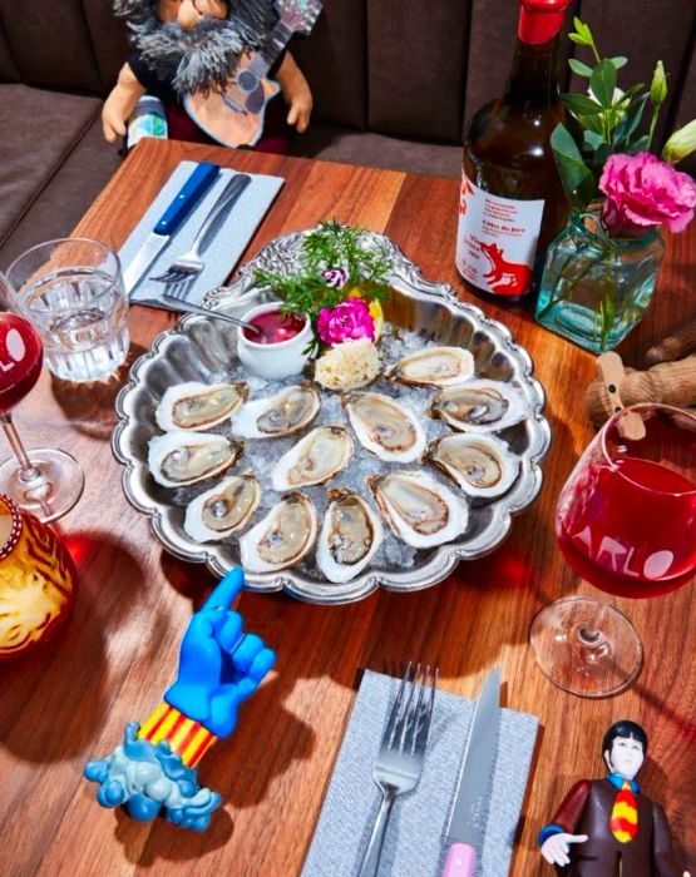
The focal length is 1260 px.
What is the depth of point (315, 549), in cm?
89.1
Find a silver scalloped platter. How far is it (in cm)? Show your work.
Location: (218, 348)
Edges: (117, 412), (546, 424)
Apparent size = √((546 - 117)² + (424 - 412)²) = 429 px
Physical size ≈ 34.0 cm
Distance from the camera = focal length × physical size / apparent size = 1260 × 34.0 / 429 = 99.9 cm
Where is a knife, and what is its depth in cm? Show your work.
Location: (473, 783)
Edges: (455, 876), (495, 668)
Apparent size = √((495 - 455)² + (876 - 668)²) = 212 px
Physical size ≈ 13.4 cm
Distance from the camera = focal length × physical size / apparent size = 1260 × 13.4 / 212 = 79.6 cm
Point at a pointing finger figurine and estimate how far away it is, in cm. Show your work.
Location: (187, 718)
Edges: (134, 818), (242, 573)
Apparent size = √((242 - 134)² + (818 - 573)²) = 268 px
Physical size ≈ 17.0 cm
Distance from the camera = focal length × physical size / apparent size = 1260 × 17.0 / 268 = 79.9 cm
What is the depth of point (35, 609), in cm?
83.4
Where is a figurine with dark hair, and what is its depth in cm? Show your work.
Location: (612, 819)
Edges: (601, 876), (630, 722)
Apparent size = √((630 - 601)² + (876 - 722)²) = 157 px
Physical size ≈ 9.6 cm
Distance from the camera = focal length × physical size / apparent size = 1260 × 9.6 / 157 = 77.0 cm
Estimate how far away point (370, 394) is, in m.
1.005
